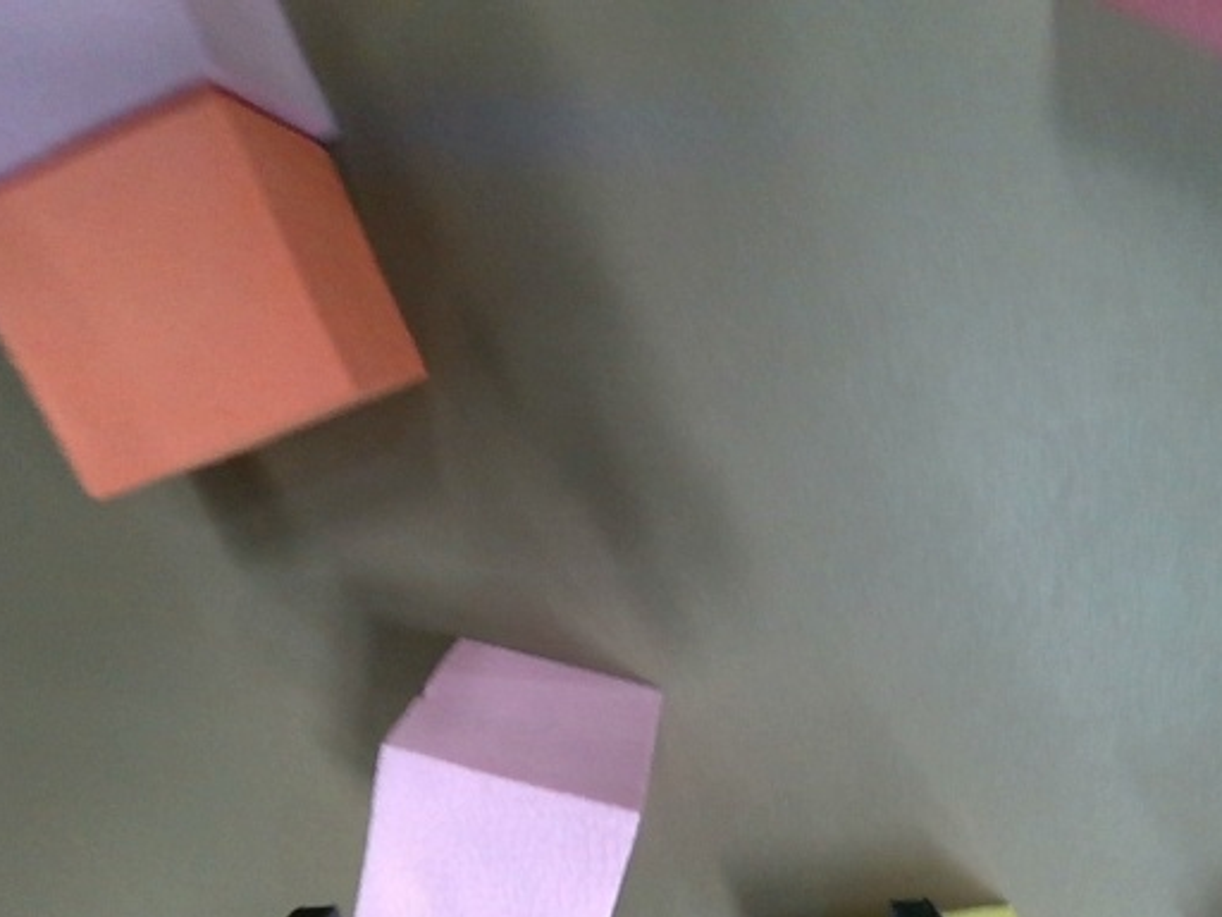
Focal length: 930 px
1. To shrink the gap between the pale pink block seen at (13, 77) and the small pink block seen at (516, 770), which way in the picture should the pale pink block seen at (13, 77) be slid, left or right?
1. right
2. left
1.
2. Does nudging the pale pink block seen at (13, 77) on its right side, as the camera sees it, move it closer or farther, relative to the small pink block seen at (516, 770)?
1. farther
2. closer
1.
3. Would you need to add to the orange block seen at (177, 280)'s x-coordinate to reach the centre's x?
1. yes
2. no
1.
